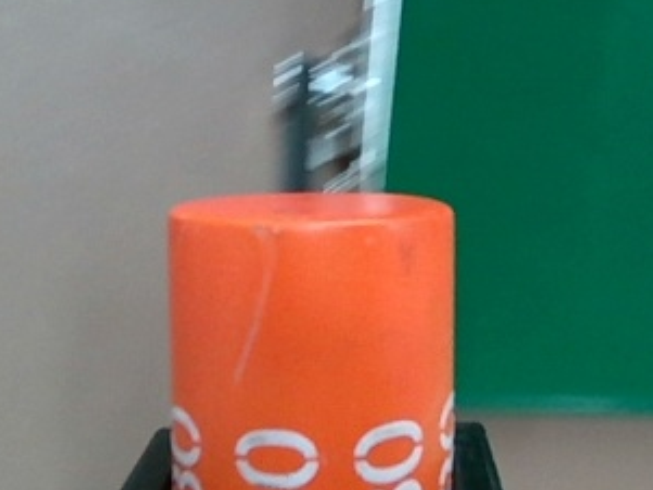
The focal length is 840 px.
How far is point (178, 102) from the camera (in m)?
0.330
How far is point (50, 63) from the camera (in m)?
0.319
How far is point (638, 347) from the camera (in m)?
0.298
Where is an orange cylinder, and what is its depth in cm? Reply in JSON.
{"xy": [311, 300], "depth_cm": 11.3}
